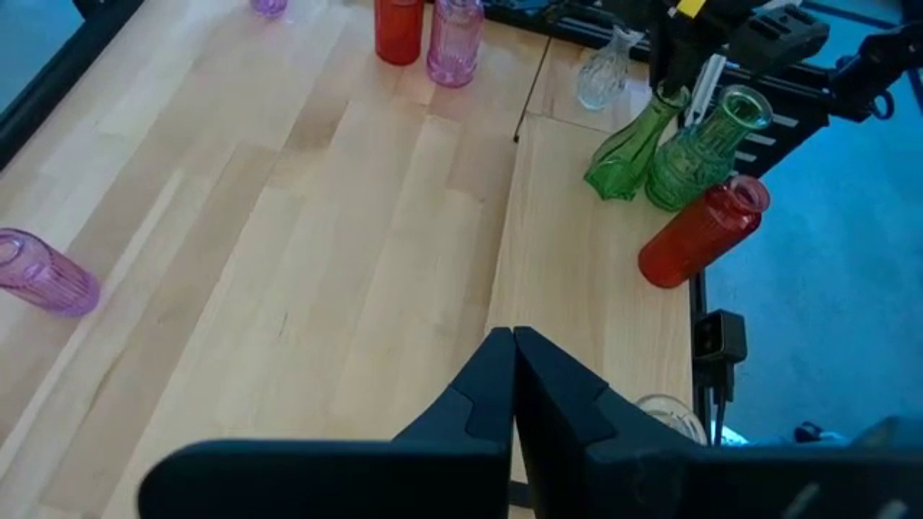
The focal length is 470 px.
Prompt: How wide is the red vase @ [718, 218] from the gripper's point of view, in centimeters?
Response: ~4.9 cm

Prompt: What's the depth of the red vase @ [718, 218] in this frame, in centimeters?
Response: ~38.0 cm

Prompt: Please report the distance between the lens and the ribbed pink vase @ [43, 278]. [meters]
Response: ~0.365 m

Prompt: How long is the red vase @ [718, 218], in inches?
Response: ~5.2 in

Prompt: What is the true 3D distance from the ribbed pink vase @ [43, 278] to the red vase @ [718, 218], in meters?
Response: ~0.544 m

